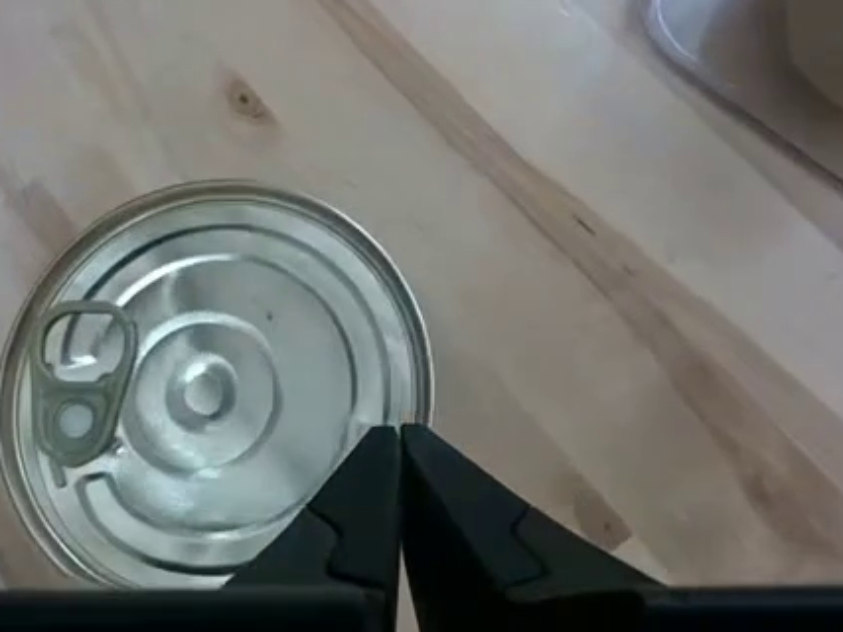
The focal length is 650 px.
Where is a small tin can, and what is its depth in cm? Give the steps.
Position in the image: (218, 346)
Endpoints: (21, 511), (368, 237)
Apparent span = sqrt((368 - 21)**2 + (511 - 237)**2) = 442 px
True span ~ 8.6 cm
Depth = focal length * true span / apparent span = 650 * 8.6 / 442 = 12.6 cm
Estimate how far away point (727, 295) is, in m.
0.161
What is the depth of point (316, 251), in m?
0.133
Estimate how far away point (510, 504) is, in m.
0.076
